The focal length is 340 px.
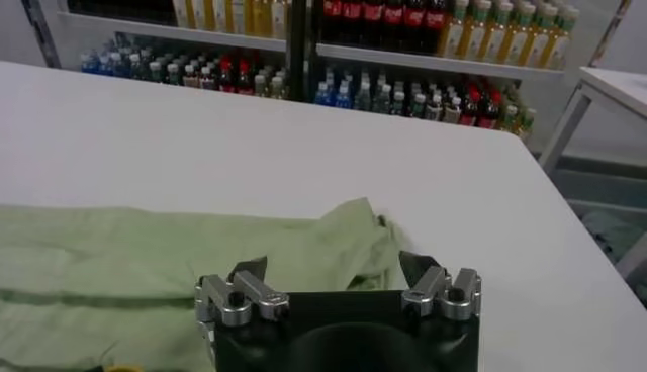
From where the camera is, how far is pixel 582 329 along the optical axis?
287 millimetres

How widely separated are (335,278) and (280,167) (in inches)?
7.49

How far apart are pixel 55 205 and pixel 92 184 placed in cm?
4.2

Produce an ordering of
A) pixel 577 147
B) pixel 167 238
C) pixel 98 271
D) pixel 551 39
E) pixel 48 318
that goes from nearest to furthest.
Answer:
pixel 48 318 → pixel 98 271 → pixel 167 238 → pixel 551 39 → pixel 577 147

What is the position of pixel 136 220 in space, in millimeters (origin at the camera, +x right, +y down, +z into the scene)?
(-194, 31, 340)

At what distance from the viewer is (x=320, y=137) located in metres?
0.51

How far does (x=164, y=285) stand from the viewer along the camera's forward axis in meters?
0.28

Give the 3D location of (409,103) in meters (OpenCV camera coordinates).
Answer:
(0.325, -0.340, 1.319)

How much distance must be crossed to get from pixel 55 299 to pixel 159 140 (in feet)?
0.83

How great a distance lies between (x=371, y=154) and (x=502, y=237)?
20.3 cm

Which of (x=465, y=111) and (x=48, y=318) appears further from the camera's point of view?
(x=465, y=111)

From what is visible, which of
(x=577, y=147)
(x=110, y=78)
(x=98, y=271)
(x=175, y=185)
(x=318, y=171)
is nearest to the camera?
(x=98, y=271)

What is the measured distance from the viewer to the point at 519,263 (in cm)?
34.3

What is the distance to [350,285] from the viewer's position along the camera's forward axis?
0.30 meters

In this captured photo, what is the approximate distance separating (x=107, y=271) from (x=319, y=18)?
43.82 inches

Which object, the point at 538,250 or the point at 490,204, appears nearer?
the point at 538,250

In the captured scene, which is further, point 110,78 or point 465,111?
point 465,111

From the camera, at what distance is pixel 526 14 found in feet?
3.58

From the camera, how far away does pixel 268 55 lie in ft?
4.77

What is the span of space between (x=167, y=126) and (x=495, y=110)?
1172 mm

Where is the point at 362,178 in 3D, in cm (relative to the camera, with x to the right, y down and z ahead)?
(4.5, -1.5, 43.5)

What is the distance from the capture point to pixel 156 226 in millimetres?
336

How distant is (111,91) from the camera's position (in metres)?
0.57
